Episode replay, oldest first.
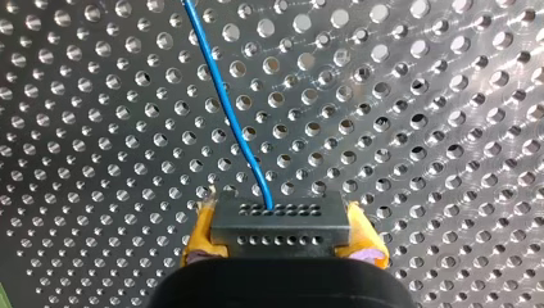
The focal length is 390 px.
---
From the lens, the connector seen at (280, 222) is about 12.3 cm away.
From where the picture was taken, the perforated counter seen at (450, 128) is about 22.0 cm away.
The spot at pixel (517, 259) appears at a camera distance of 25.1 cm.
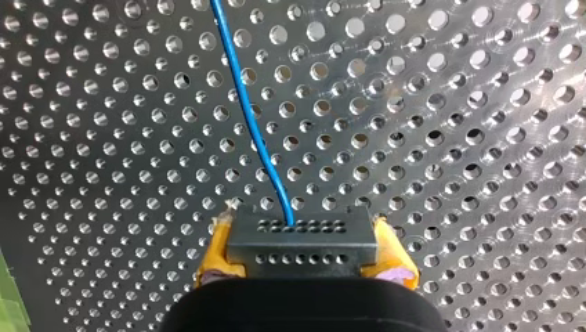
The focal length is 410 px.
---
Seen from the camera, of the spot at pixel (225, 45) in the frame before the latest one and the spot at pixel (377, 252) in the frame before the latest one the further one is the spot at pixel (225, 45) in the frame before the latest one.
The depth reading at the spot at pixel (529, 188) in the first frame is 22.8 cm.
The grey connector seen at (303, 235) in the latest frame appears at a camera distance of 12.5 cm.
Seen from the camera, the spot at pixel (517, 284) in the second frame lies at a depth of 25.5 cm.
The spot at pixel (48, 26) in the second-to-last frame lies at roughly 23.2 cm from the camera.
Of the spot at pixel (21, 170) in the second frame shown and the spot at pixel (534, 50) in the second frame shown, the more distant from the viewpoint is the spot at pixel (21, 170) in the second frame shown.
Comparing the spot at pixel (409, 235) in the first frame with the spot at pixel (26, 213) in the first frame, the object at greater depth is the spot at pixel (26, 213) in the first frame.
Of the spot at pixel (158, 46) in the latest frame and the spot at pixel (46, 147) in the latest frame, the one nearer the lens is the spot at pixel (158, 46) in the latest frame.
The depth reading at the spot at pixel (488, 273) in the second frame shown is 25.6 cm.
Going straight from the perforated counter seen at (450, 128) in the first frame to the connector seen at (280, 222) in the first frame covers 14.4 cm.
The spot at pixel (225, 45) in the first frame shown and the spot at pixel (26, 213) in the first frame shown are 21.1 cm apart.
